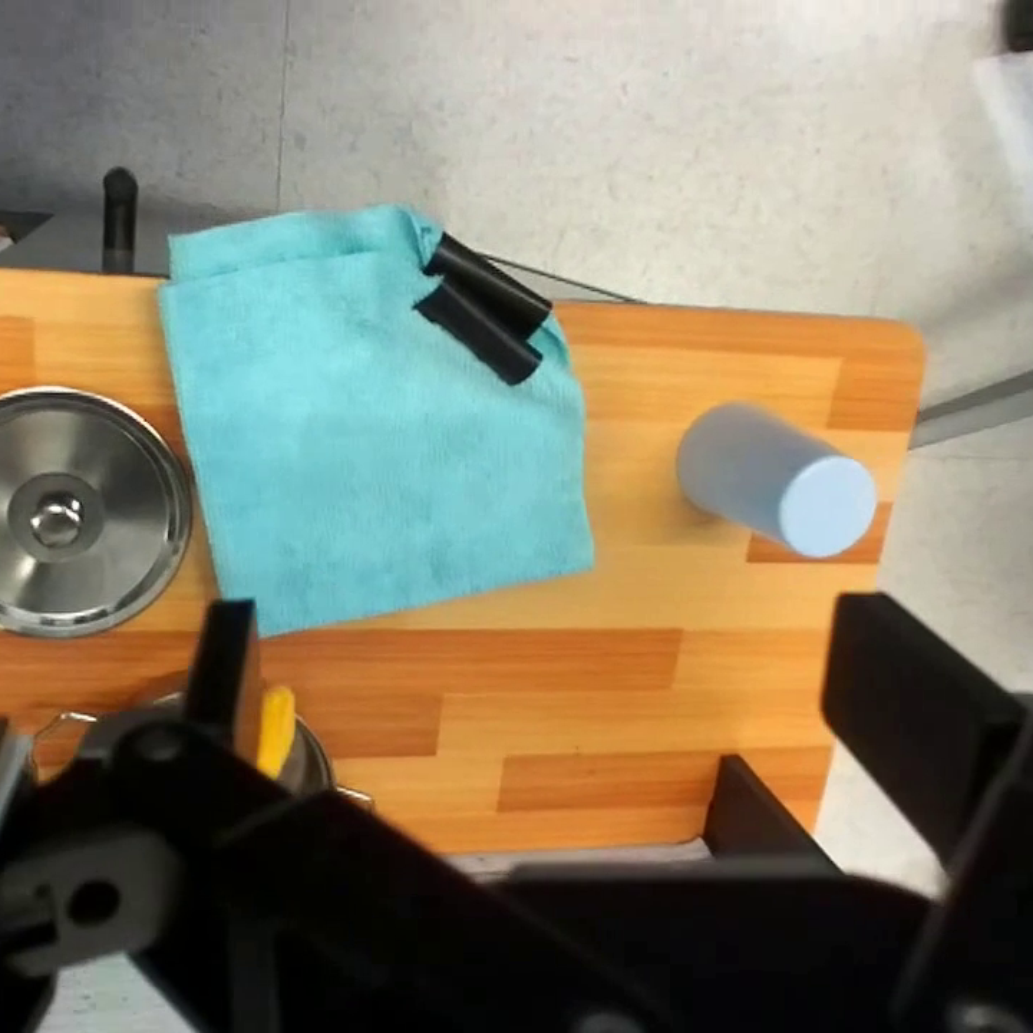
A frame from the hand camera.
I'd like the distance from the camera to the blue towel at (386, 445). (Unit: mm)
Estimated at 424 millimetres.
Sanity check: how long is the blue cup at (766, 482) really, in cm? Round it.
I'd put the blue cup at (766, 482) at 8 centimetres.
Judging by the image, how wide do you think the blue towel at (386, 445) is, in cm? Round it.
It's about 16 centimetres across.
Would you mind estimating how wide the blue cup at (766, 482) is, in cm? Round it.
Close to 4 centimetres.
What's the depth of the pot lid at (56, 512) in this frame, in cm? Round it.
Maybe 41 centimetres.
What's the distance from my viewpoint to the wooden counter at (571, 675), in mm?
The wooden counter at (571, 675) sits about 483 millimetres away.
